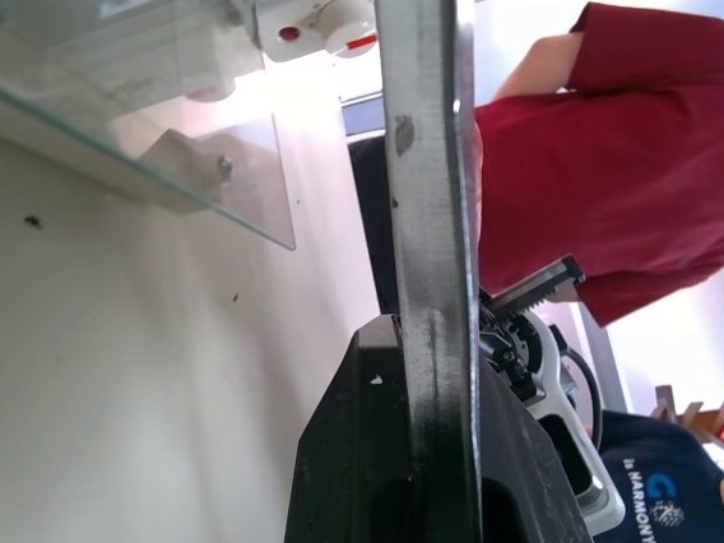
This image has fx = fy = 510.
Query: I'd like the distance from the camera to the surface at <212, 488>. No need to be exact. Tell me briefly.
Result: The scene depth at the surface at <212, 488> is 20 cm.
Query: The surface at <416, 491> is how far from the camera? No need to be exact. Use a full sentence.
Result: Along the camera's viewing axis, the surface at <416, 491> is 6 cm out.
Query: 58 cm: is the surface at <637, 213> farther than that from the camera? Return a boolean.
Result: true
Query: Quick one: depth of the surface at <224, 507>? No need to be exact. Use a full sentence.
Result: From where the picture was taken, the surface at <224, 507> is about 21 cm away.
